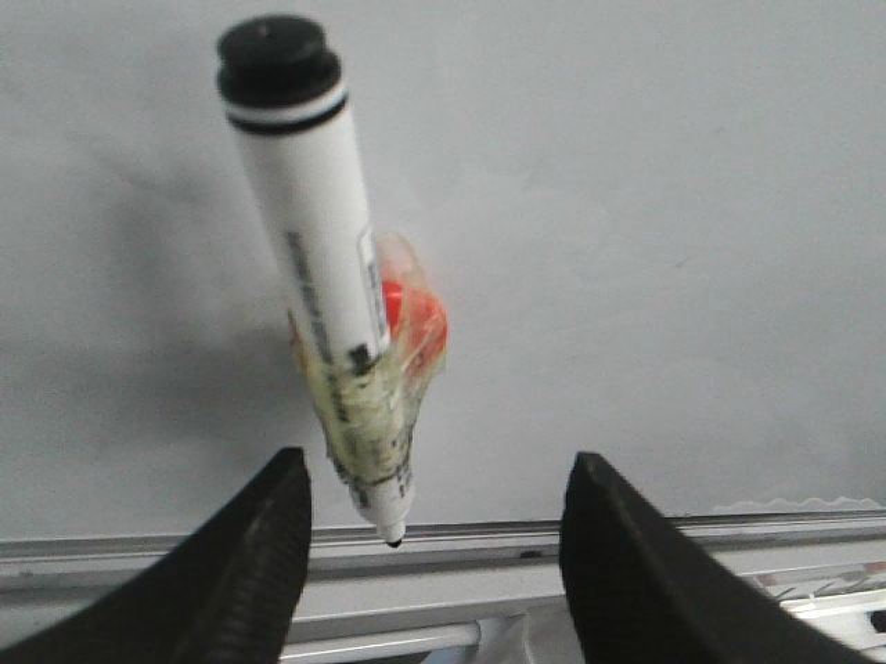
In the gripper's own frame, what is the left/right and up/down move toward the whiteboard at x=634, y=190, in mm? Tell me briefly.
You'd move 39 millimeters right and 45 millimeters up.

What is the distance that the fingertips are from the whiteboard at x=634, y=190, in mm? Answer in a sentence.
From the end effector fingertips to the whiteboard at x=634, y=190 it is 71 millimeters.

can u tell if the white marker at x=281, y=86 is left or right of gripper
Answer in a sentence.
The white marker at x=281, y=86 is positioned to the gripper's left.

